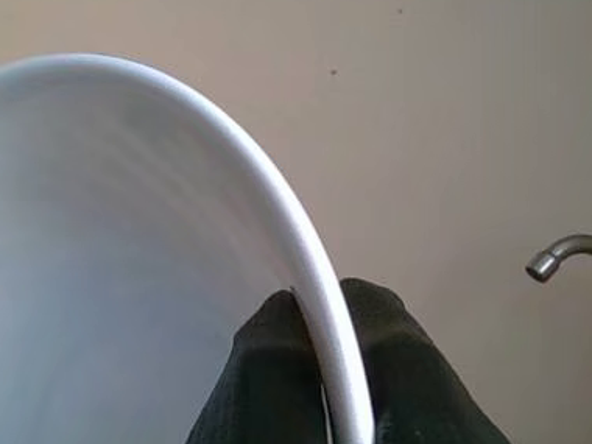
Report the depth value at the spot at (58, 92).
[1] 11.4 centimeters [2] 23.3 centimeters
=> [1]
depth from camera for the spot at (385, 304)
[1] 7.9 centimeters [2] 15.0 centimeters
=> [1]
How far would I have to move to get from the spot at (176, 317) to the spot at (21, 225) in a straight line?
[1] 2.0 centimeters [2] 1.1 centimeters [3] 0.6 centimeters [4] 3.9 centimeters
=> [4]
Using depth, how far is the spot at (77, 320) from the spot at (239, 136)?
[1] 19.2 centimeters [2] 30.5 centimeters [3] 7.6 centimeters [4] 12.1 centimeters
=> [3]
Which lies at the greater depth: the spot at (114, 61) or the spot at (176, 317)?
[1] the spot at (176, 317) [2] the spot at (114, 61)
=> [1]
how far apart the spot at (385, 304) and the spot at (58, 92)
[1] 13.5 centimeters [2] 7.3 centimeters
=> [2]
